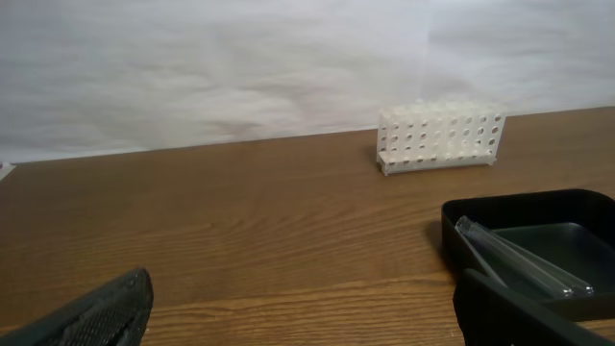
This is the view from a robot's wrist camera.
How close are the fingertips to the tray seen at column 480, row 208, distance-wise? In cm, please. Number only. -> 32.5
How close are the fingertips to the tubes seen at column 515, row 259, distance-wise? In cm, please. Number only. -> 32.1
